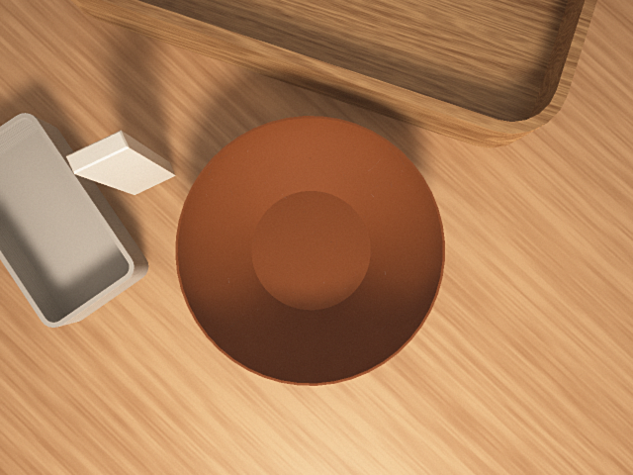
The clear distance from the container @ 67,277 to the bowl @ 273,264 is 0.038m.
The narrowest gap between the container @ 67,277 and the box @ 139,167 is 0.017m.
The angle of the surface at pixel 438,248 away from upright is 27 deg.
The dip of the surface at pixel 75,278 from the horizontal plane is 0 deg.
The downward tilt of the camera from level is 87 deg.
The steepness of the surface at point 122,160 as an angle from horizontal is 90 deg.
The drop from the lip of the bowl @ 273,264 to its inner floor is 0.036m.
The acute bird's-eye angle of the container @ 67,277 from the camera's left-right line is 55 deg.
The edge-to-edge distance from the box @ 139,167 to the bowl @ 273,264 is 0.027m.
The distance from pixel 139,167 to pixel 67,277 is 0.094m.
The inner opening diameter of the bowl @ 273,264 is 0.142m.
